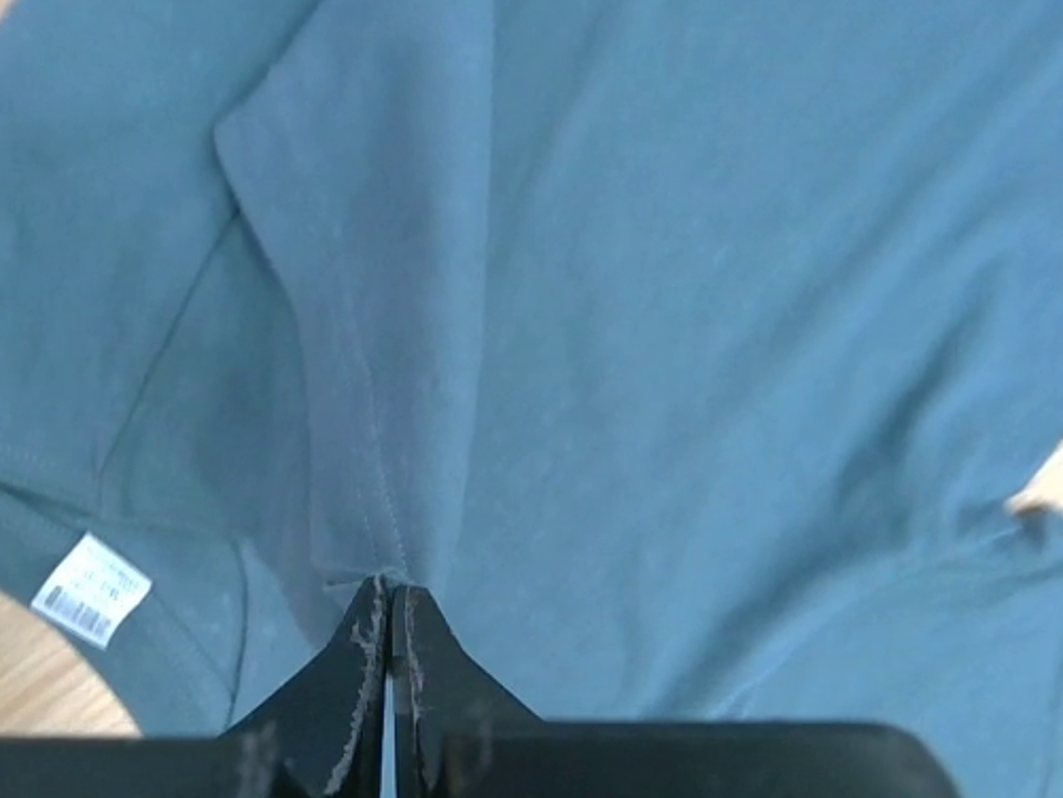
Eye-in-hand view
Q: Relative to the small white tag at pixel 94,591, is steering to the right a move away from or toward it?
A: Away from
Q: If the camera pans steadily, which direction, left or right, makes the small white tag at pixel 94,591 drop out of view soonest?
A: Right
